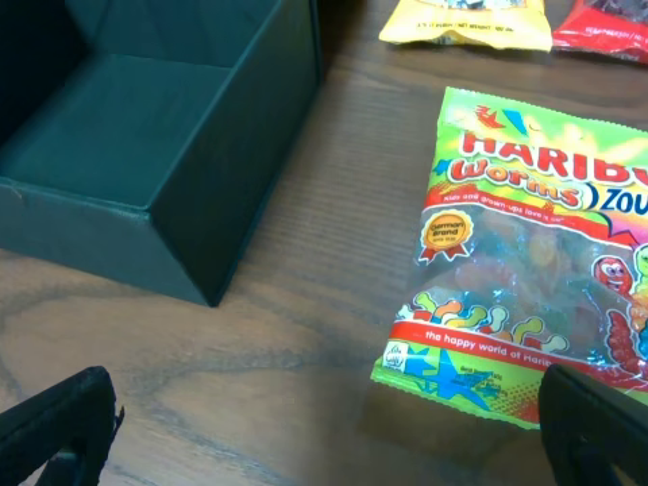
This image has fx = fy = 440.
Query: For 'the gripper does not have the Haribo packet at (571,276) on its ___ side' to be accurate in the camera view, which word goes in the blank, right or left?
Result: left
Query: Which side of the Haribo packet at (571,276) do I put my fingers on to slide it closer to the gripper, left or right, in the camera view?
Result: right
